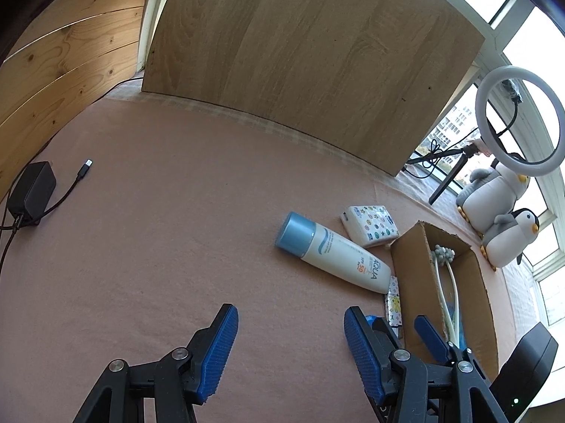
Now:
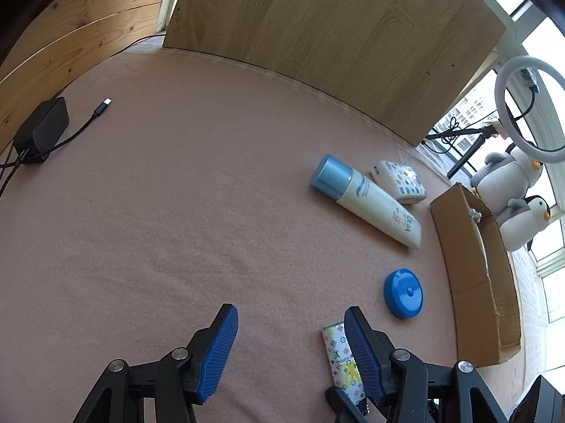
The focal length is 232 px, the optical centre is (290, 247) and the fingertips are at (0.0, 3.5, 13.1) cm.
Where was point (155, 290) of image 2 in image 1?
[141, 349]
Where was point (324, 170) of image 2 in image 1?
[287, 229]
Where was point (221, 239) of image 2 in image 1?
[193, 305]
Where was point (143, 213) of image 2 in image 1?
[126, 282]
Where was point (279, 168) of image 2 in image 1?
[246, 229]
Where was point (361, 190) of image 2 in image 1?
[323, 247]
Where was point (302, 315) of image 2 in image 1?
[265, 366]
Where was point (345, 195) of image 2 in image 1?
[308, 253]
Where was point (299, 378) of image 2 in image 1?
[261, 418]
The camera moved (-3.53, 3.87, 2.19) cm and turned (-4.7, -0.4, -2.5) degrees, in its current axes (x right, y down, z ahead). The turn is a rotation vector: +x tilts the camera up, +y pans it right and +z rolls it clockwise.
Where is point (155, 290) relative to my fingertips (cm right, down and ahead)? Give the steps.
Same point in image 1: (141, 349)
Lens distortion: too large to triangulate
Depth: about 14.0 cm
Right of the camera: about -9.5 cm
Down from the camera: about 3.0 cm
From the fingertips = (right, down, depth) - fingertips = (-9.5, 3.0, 14.0) - (0.0, 3.5, 13.1) = (-9.5, -0.5, 0.9) cm
Between the fingers? no
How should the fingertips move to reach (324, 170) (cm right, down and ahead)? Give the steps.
Same point in image 1: (287, 229)
Lens distortion: too large to triangulate
Depth: about 21.6 cm
Right of the camera: about 3.3 cm
Down from the camera: about -7.6 cm
From the fingertips = (right, down, depth) - fingertips = (3.3, -7.6, 21.6) - (0.0, 3.5, 13.1) = (3.3, -11.1, 8.5) cm
Between the fingers? no
